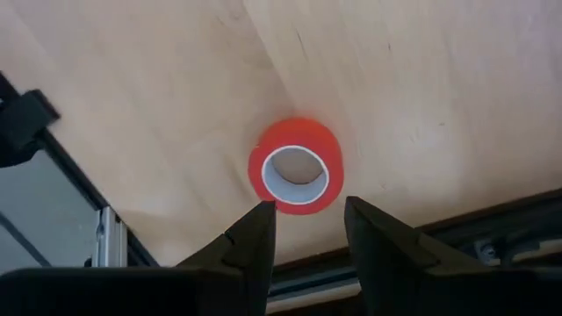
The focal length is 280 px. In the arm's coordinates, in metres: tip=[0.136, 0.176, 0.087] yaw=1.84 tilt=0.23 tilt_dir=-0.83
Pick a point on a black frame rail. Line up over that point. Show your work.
Black frame rail: pixel (527, 223)
Where the gripper would land: (321, 146)
Error right in the image ≈ 0.124 m
Error up in the image ≈ -0.043 m
Image right, in the arm's axes = (cos(yaw), sin(yaw)) = (cos(1.84), sin(1.84)) = (-0.266, 0.964)
Image up, in the arm's axes = (-sin(yaw), cos(yaw)) = (-0.964, -0.266)
Move = error right * image right + error up * image up = 0.124 * (-0.266, 0.964) + (-0.043) * (-0.964, -0.266) = (0.008, 0.131) m
New position = tip + move = (0.136, 0.176) + (0.008, 0.131) = (0.144, 0.307) m
Length of the move = sqrt(0.008^2 + 0.131^2) = 0.131 m
Lined up before moving (within 0.02 m)? 0.131 >= 0.02, so no
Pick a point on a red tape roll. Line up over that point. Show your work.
Red tape roll: pixel (299, 167)
Where the gripper would land: (321, 146)
Error right in the image ≈ -0.015 m
Error up in the image ≈ -0.025 m
Image right, in the arm's axes = (cos(yaw), sin(yaw)) = (cos(1.84), sin(1.84)) = (-0.266, 0.964)
Image up, in the arm's axes = (-sin(yaw), cos(yaw)) = (-0.964, -0.266)
Move = error right * image right + error up * image up = -0.015 * (-0.266, 0.964) + (-0.025) * (-0.964, -0.266) = (0.028, -0.008) m
New position = tip + move = (0.136, 0.176) + (0.028, -0.008) = (0.164, 0.168) m
Length of the move = sqrt(0.028^2 + (-0.008)^2) = 0.029 m
Lined up before moving (within 0.02 m)? 0.029 >= 0.02, so no
